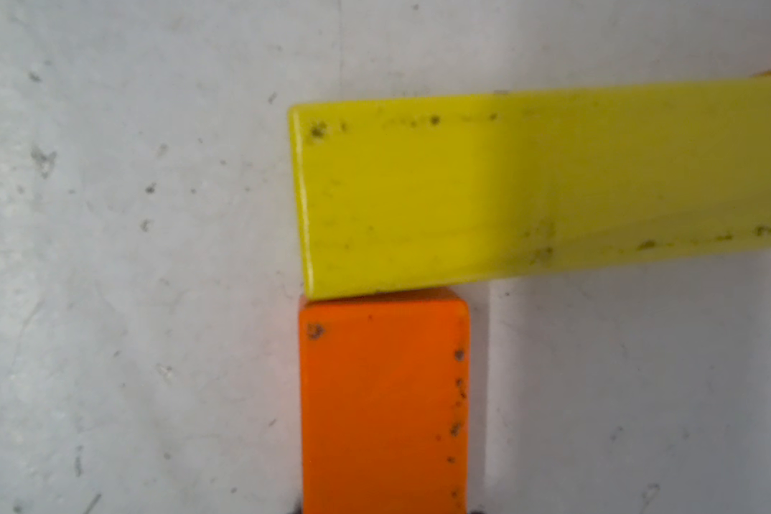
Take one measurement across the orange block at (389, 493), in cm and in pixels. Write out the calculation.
Actual size ≈ 2.8 cm
Opposite edges: (303, 493), (466, 493)
Size in the image = 466 - 303 = 163 px
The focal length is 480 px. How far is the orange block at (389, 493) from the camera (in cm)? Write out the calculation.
Depth = focal length * actual size / size in the image = 480 * 2.8 / 163 = 8.2 cm
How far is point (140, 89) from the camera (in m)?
0.08
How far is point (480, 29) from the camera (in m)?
0.09
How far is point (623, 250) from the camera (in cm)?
8.3
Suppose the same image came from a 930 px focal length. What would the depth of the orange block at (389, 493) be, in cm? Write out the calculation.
Depth = focal length * actual size / size in the image = 930 * 2.8 / 163 = 16.0 cm
